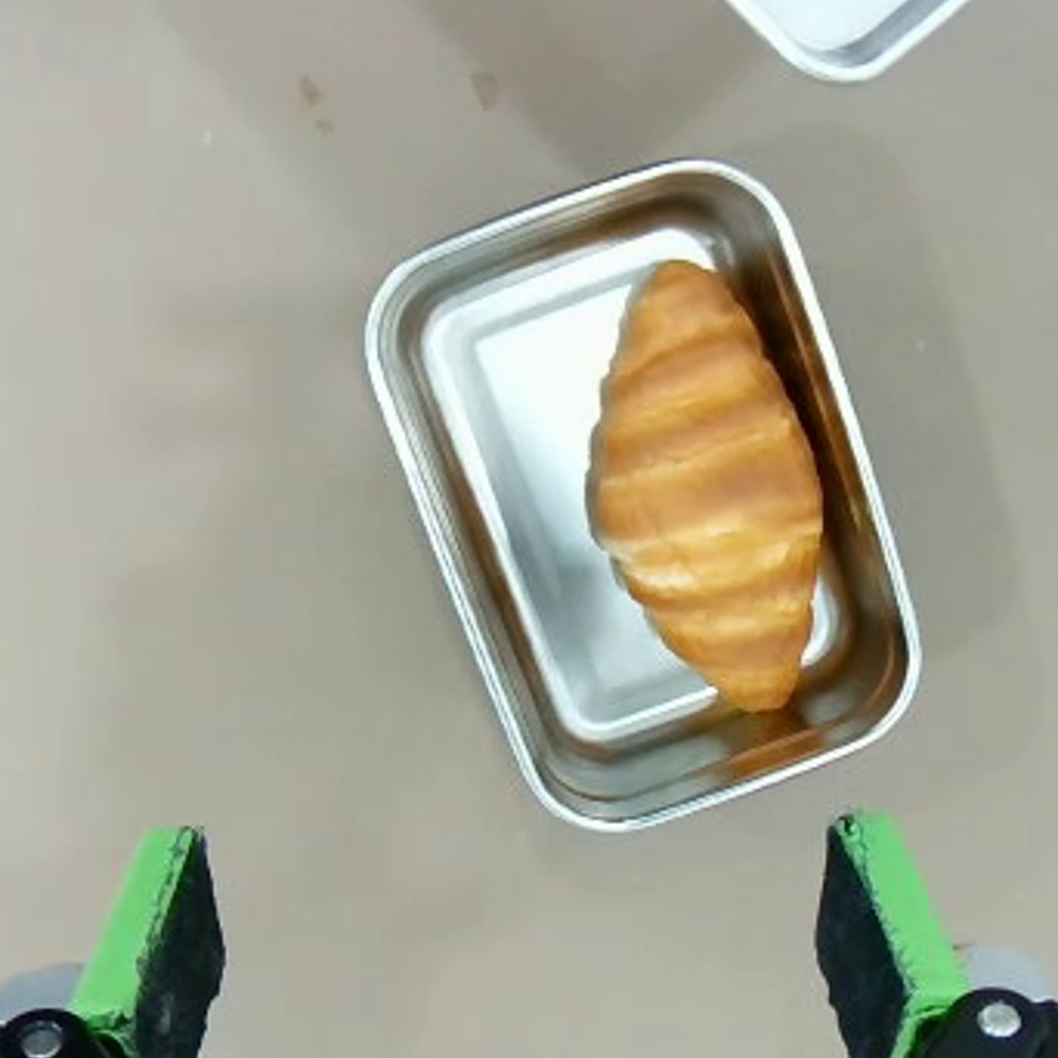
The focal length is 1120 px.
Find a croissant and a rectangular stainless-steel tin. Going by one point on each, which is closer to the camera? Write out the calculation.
Croissant: at (706, 477), depth ≈ 32.8 cm
Rectangular stainless-steel tin: at (493, 332), depth ≈ 36.4 cm
Depths: 32.8 < 36.4
Closer to the camera: croissant
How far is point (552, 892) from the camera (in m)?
0.40
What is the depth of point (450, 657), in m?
0.39
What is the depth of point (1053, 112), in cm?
34.0
